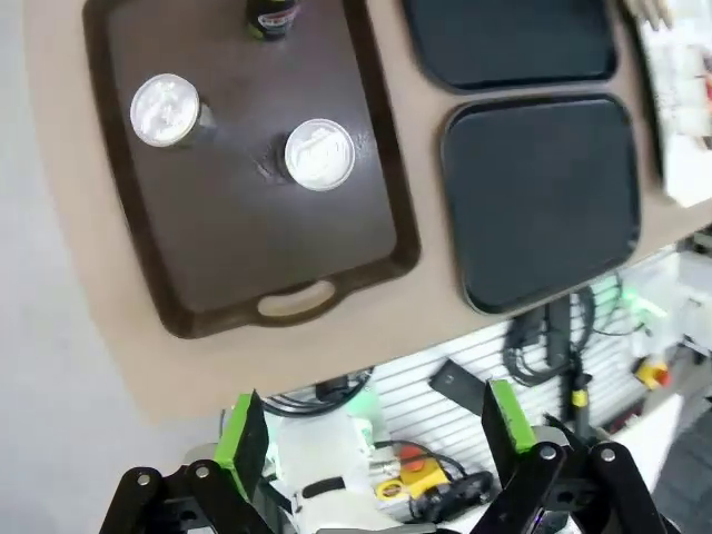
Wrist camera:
The spot at pixel x=166, y=399 or the spot at pixel x=307, y=125, which one's closer?
The spot at pixel x=307, y=125.

The spot at pixel x=517, y=249 or the spot at pixel x=229, y=466, which one's closer?
The spot at pixel x=229, y=466.

In the actual world, the spot at pixel x=229, y=466 is how far from the spot at pixel x=90, y=251? A rough figure will do.
38 centimetres.

Could you work out the distance between the spot at pixel x=166, y=399 and the spot at pixel x=357, y=28? A rough figure will do.
47 centimetres.

Can you tell how far the spot at pixel x=90, y=251 is from the camera? A rough figure will do.
36 centimetres.

